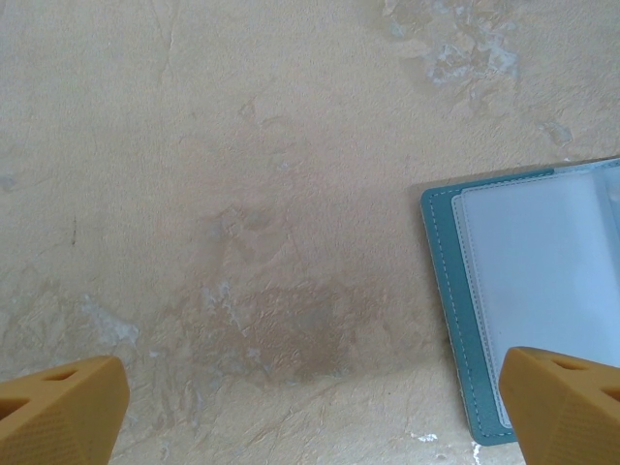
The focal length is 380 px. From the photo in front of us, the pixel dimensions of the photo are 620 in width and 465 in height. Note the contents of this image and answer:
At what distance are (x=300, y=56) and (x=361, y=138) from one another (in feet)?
0.177

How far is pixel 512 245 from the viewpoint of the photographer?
0.156 m

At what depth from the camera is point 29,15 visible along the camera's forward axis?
214mm

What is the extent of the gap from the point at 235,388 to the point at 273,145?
0.373ft

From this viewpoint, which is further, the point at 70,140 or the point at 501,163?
the point at 70,140

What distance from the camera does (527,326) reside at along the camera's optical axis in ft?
0.492

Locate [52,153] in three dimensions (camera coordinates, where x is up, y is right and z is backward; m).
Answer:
(0.040, -0.133, -0.197)

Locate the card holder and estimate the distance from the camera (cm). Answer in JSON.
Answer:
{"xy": [524, 292], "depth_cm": 15.2}

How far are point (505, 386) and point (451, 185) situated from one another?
0.322 ft

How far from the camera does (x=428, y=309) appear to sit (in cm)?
16.3

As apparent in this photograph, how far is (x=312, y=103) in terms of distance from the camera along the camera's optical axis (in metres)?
0.185

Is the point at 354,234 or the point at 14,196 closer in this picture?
the point at 354,234

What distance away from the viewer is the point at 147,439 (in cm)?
16.7

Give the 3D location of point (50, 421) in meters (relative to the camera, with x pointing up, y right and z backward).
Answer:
(-0.037, -0.049, -0.071)

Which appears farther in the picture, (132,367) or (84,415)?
(132,367)

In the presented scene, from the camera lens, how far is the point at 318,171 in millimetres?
179

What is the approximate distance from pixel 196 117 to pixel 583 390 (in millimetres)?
184

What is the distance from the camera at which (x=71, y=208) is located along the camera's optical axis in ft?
0.624
